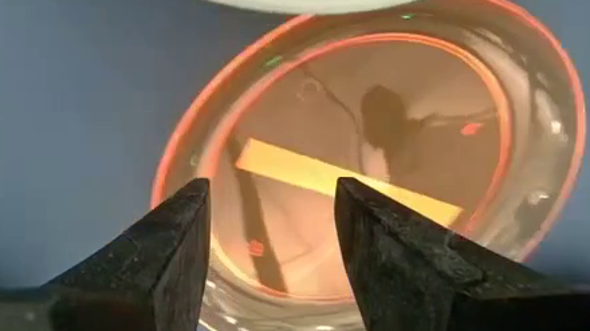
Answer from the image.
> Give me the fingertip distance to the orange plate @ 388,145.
Close to 67 mm.
